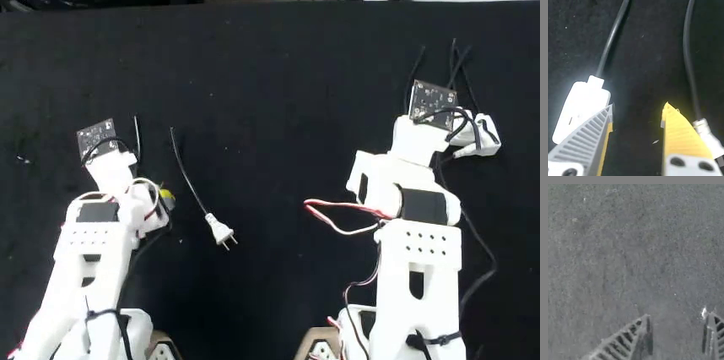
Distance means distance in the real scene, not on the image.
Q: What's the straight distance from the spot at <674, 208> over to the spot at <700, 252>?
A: About 44 mm
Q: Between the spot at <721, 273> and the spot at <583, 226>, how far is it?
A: About 127 mm
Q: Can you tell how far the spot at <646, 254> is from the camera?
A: About 232 mm
